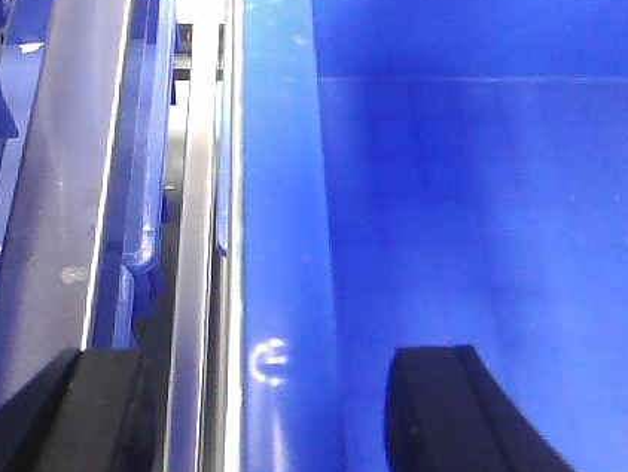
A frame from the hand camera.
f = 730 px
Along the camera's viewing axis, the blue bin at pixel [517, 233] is 322 millimeters out.
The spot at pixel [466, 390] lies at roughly 101 millimeters from the camera.
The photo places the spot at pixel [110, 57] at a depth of 330 millimeters.
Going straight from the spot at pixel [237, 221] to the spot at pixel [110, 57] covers 209 millimeters.
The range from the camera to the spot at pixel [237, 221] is 152 millimeters.
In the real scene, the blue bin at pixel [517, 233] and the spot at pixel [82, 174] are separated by 184 millimeters, point to point.
